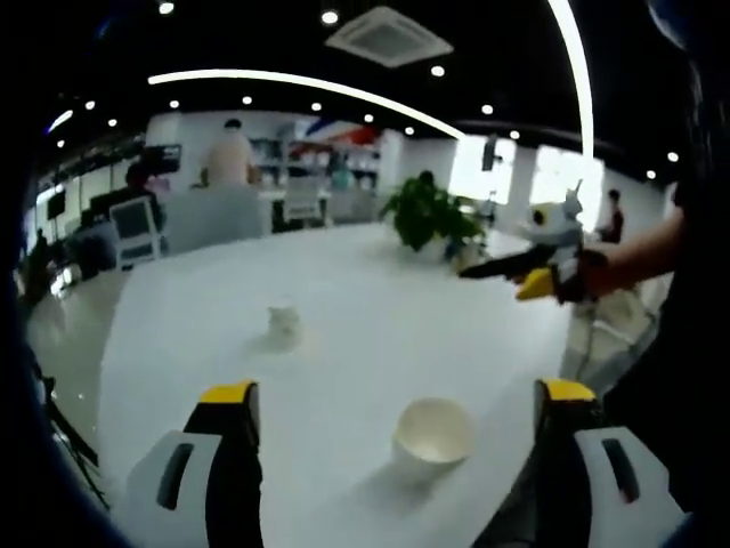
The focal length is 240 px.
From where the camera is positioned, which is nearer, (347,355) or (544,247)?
(544,247)

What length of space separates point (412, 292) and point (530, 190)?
17.596 ft

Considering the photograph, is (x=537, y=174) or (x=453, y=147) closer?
(x=537, y=174)

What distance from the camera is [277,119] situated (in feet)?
12.827

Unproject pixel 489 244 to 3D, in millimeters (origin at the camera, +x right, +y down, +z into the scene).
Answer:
(600, -220, 1380)

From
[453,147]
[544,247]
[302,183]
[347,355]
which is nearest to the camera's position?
[544,247]

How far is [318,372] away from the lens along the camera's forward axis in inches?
14.36

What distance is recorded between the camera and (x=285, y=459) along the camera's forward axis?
0.708 ft

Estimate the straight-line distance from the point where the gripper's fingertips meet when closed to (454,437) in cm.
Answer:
11.1

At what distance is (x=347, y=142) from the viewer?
514.8 cm

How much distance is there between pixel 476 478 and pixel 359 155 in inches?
249.02

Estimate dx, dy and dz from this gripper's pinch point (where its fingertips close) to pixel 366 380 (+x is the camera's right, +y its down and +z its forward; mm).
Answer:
(-36, 109, 241)

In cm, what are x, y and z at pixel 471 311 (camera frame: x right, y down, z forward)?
(21.2, 7.8, 61.2)

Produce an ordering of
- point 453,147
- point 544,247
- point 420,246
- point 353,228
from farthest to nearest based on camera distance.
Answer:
point 453,147 > point 353,228 > point 420,246 > point 544,247

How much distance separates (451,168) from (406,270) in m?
5.630

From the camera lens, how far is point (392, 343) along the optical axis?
18.31 inches

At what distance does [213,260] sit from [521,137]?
6.094 meters

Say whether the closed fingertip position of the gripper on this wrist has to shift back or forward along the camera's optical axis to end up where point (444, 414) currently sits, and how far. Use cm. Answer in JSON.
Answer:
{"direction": "forward", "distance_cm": 7.0}

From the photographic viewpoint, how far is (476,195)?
523.0 centimetres

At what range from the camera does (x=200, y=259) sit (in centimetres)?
70.2

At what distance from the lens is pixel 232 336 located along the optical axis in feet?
1.305

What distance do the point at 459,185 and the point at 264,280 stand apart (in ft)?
18.868

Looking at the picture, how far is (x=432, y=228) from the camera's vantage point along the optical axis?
2.675 feet

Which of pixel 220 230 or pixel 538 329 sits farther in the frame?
pixel 220 230

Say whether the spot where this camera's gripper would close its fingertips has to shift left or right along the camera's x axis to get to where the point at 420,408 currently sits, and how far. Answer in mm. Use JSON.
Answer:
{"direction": "right", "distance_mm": 29}

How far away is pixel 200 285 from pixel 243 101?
513.2 centimetres

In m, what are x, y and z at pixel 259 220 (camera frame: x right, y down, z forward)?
(-0.623, -0.285, 1.006)
